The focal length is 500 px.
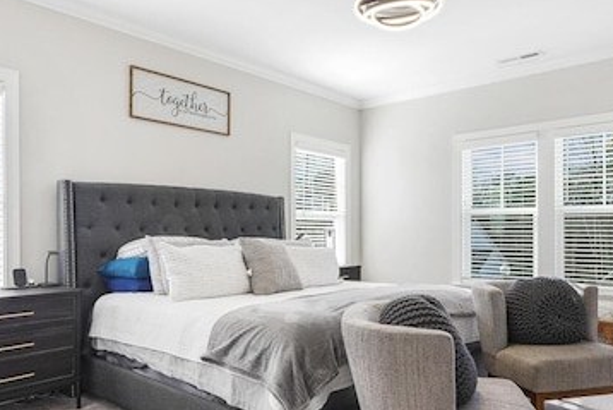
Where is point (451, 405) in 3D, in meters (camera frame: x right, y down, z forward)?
(0.47, 0.66, 1.59)

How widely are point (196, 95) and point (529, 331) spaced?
10.7 ft

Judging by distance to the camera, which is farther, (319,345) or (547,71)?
(547,71)

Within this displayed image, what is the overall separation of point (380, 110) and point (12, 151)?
4029mm

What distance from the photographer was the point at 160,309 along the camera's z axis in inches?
110

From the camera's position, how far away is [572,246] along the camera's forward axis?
15.3ft

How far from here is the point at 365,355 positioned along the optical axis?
1.66 metres

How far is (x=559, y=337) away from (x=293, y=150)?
10.8ft

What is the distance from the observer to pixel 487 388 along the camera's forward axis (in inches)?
81.1

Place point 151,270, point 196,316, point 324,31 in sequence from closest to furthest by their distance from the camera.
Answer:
point 196,316, point 151,270, point 324,31

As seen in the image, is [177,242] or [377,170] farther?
[377,170]

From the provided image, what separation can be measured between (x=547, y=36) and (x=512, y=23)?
0.48 m

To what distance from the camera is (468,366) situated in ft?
6.25

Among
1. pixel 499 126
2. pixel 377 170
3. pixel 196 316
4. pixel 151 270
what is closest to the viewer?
pixel 196 316

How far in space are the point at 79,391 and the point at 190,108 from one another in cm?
245

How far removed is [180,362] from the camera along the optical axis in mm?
2533

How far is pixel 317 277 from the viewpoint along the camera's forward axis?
3.69 m

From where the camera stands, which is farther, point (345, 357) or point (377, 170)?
point (377, 170)

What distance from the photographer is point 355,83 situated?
5.51 meters

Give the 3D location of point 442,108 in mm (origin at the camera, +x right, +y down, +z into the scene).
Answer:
(1496, -1038, 5509)

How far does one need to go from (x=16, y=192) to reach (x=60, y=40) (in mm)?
1135

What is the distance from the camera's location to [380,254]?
596 centimetres

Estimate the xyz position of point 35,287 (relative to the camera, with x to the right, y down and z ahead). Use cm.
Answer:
(-172, 53, 314)
